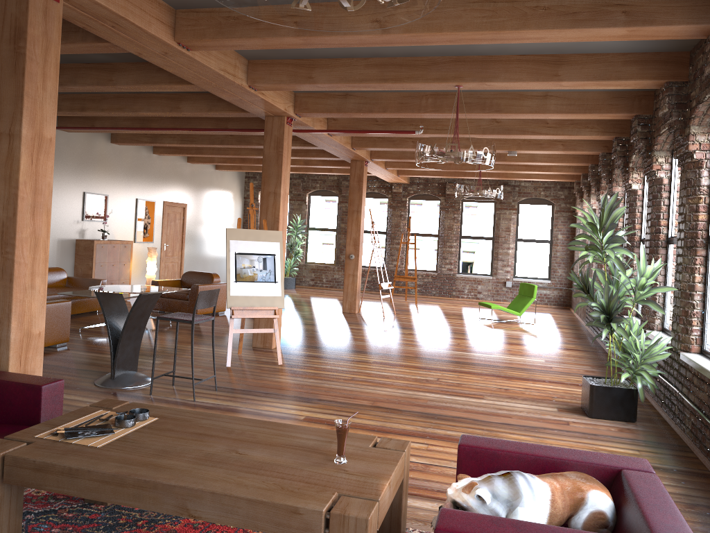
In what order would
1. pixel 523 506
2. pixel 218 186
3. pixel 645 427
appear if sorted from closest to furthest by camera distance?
pixel 523 506, pixel 645 427, pixel 218 186

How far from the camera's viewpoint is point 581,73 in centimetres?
579

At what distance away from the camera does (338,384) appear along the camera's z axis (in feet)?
21.1

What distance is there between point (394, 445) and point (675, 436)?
11.4ft

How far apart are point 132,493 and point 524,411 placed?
4.18m

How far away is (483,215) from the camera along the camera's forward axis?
16.7 m

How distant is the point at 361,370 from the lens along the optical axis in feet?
23.5

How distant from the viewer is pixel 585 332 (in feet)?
37.6

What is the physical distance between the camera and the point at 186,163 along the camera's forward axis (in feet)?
49.1

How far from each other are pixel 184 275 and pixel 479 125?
239 inches

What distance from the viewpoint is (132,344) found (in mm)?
6022

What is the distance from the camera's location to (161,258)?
46.4 ft

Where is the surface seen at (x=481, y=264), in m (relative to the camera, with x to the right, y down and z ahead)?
(3.43, 0.72, 16.65)

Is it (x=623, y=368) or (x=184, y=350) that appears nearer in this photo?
(x=623, y=368)

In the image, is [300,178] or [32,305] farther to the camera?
[300,178]

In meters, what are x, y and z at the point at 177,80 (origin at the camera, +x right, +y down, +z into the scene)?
(-1.98, -1.76, 6.86)

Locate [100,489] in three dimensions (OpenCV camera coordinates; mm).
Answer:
(-1017, 1006, 2458)

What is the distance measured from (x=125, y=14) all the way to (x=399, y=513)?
392cm

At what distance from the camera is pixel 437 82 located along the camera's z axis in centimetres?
613

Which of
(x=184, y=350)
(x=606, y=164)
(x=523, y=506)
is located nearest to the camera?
(x=523, y=506)

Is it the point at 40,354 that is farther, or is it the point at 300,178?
the point at 300,178

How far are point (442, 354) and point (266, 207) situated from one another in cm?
312

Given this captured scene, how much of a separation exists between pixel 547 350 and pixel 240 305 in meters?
4.80
